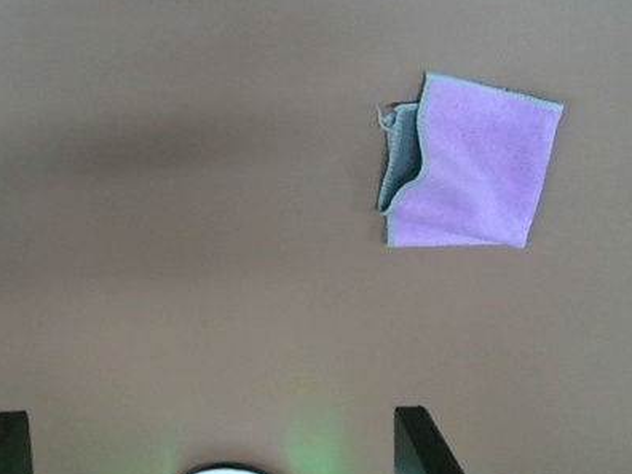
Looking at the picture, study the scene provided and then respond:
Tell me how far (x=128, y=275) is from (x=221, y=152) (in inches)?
5.93

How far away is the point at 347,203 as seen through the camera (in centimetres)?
52.0

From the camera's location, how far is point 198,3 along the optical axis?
0.43 meters

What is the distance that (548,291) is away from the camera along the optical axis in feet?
1.87

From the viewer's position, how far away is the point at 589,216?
0.53 meters

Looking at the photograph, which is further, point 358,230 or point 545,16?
point 358,230

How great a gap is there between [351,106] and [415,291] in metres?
0.18

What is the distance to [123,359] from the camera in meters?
0.60

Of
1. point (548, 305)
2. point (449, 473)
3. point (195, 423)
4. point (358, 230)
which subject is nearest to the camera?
point (449, 473)

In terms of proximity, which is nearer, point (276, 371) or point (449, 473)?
point (449, 473)

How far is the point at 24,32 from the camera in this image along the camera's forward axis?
0.43 meters

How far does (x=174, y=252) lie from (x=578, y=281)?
35.5 centimetres

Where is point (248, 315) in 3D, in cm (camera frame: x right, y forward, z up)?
(-6.4, 57.8, -7.2)

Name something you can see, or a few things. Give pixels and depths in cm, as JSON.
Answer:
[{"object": "towel", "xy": [473, 163], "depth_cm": 50.2}]

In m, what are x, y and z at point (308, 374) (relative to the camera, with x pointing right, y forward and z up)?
(-0.008, 0.617, -0.133)

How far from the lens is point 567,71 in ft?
1.53

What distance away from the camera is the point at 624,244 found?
0.55 meters

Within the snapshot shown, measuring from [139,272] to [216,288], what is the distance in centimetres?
7.1
